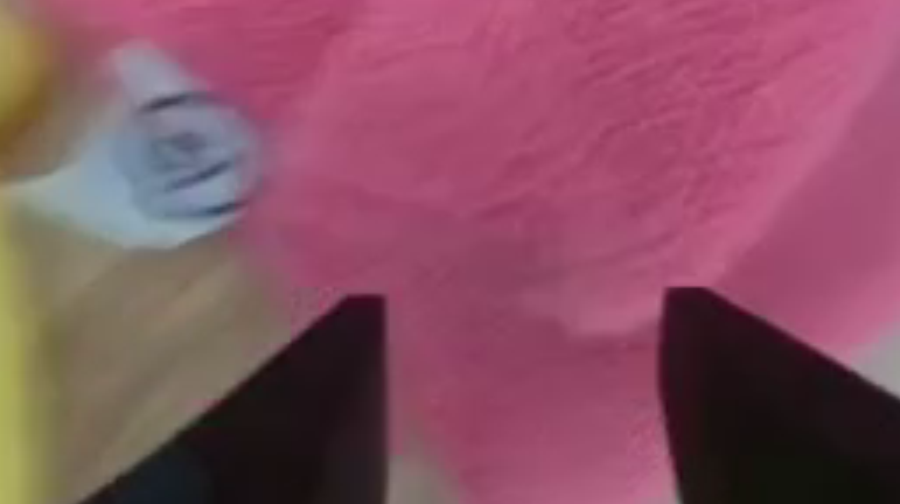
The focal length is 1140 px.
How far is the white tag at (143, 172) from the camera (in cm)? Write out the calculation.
True span: about 2.2 cm
Endpoints: (96, 235), (207, 91)
Span in pixels = sqrt((207 - 96)^2 + (235 - 91)^2) = 182 px
Depth = focal length * true span / span in pixels = 1140 * 2.2 / 182 = 13.8 cm
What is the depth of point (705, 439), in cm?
9.1
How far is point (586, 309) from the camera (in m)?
0.158
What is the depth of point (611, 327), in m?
0.159
